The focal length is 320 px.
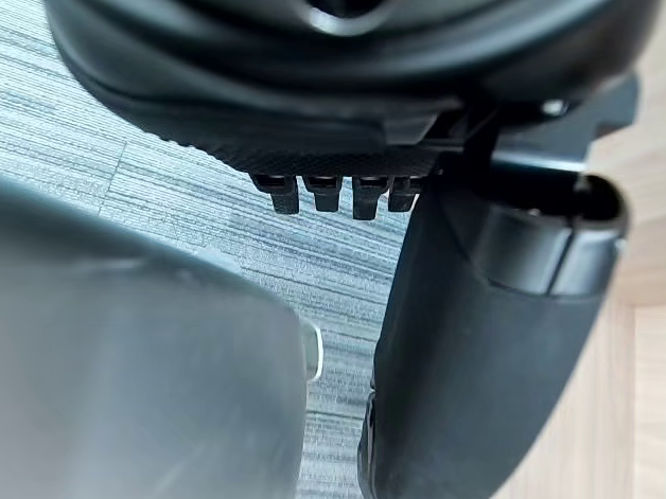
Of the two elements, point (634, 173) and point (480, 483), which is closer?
point (480, 483)

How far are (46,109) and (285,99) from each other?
57.3cm

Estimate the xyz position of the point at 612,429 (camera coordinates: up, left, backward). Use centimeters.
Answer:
(-32.4, -50.3, -52.8)

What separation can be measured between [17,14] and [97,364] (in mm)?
642

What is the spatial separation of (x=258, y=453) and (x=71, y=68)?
12.0 centimetres

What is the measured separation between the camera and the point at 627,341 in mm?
578

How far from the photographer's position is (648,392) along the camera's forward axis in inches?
21.47

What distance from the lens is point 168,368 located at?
9.8 centimetres

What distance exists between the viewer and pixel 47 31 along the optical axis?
46.8cm

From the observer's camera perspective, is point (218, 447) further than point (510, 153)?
Yes

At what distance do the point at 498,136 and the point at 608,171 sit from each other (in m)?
0.358

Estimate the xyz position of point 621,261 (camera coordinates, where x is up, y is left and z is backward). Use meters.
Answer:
(-0.016, -0.413, -0.434)

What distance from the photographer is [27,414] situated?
0.072 metres

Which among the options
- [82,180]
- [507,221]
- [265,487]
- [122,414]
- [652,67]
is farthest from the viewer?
[82,180]

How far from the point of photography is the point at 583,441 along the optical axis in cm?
50.5

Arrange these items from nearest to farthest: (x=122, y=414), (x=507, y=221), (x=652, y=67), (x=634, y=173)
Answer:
1. (x=507, y=221)
2. (x=122, y=414)
3. (x=652, y=67)
4. (x=634, y=173)

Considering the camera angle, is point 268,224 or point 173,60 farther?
point 268,224

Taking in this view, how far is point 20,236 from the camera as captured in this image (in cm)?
8.0

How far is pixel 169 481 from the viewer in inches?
3.47

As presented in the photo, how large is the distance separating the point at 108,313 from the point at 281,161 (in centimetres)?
6.6

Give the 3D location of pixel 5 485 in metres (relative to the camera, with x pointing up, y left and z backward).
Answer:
(-0.050, 0.070, -0.066)

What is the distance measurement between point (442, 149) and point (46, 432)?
10.5 centimetres

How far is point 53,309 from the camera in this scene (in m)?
0.082
